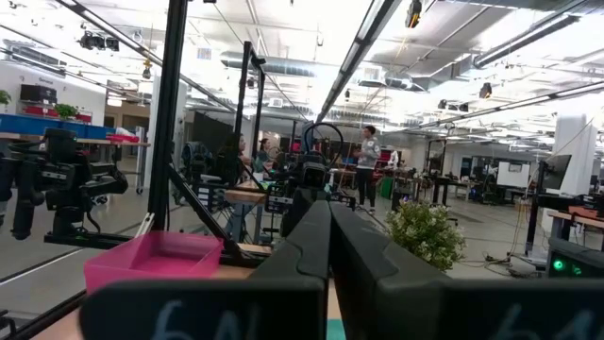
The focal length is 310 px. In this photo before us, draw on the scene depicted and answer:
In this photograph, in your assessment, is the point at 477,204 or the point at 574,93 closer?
the point at 574,93

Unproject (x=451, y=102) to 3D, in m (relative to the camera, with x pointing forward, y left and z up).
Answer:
(5.073, -2.502, 1.117)

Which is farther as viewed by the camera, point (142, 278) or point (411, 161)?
point (411, 161)

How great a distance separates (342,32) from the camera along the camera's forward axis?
3979mm

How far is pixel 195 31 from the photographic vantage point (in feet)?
14.42

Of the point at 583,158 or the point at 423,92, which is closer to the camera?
the point at 583,158

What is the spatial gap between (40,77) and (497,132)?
7119 mm

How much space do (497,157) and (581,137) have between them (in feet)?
5.27

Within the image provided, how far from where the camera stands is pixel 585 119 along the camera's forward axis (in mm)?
3696

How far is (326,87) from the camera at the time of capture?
515.1 centimetres

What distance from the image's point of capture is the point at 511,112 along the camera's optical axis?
494.3cm

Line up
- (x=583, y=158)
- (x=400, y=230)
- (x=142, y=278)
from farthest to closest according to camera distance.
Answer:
1. (x=583, y=158)
2. (x=400, y=230)
3. (x=142, y=278)

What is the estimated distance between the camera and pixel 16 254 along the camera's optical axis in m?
2.29

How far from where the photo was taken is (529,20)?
3283 mm

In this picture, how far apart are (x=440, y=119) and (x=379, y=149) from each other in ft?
3.83

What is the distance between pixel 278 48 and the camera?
15.160 feet

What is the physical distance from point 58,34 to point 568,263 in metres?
7.11

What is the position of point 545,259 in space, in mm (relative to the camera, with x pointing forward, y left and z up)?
(3513, -2834, -1035)

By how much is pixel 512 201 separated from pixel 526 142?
1010 millimetres

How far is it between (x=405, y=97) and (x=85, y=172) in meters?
5.07

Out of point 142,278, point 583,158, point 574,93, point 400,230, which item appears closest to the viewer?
point 142,278

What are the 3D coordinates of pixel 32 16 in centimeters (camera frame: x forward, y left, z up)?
(431.0, 379.5, 216.5)

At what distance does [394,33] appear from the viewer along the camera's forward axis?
12.781 feet
